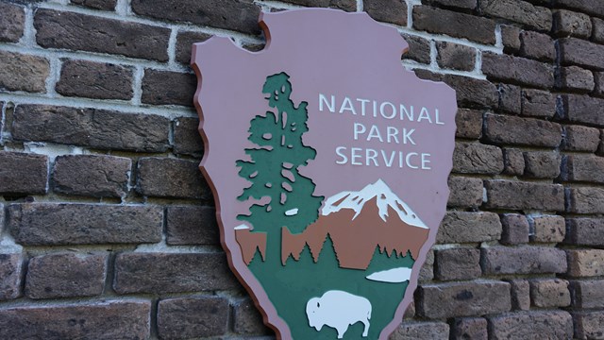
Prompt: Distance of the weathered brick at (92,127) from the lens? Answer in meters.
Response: ~1.032 m

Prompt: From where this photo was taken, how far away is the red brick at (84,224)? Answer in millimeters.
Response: ~1012 mm

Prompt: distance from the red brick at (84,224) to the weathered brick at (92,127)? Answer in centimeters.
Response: ~12.0 cm

